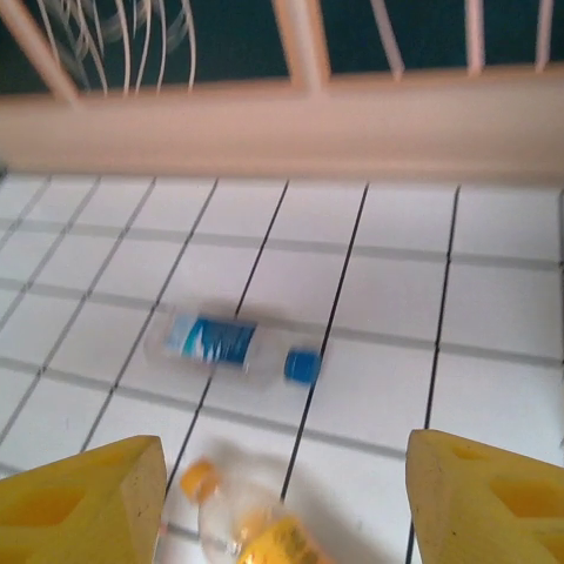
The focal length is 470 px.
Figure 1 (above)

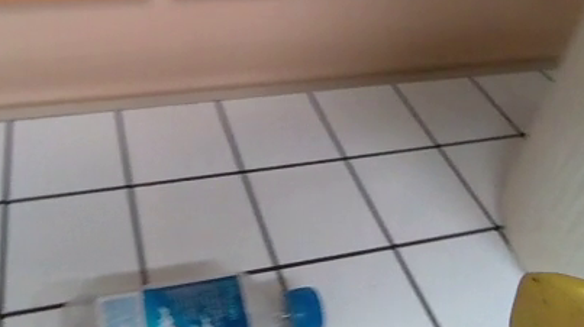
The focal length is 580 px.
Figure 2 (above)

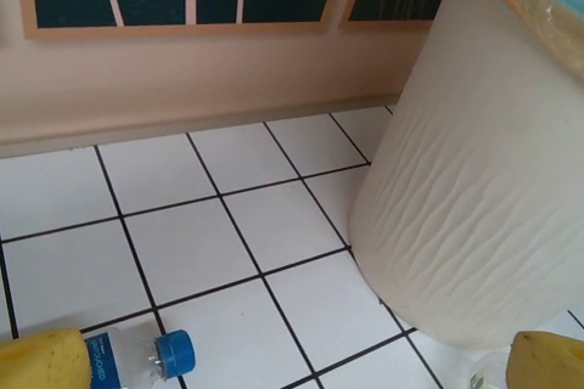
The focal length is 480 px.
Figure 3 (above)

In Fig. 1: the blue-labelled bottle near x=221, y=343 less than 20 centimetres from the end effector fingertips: No
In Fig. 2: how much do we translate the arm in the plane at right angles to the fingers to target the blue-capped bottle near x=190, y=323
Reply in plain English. Translate 3.0 centimetres to the left and 20.2 centimetres down.
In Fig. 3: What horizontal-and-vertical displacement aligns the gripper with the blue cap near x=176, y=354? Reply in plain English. The move is 8.1 centimetres to the left and 18.4 centimetres down.
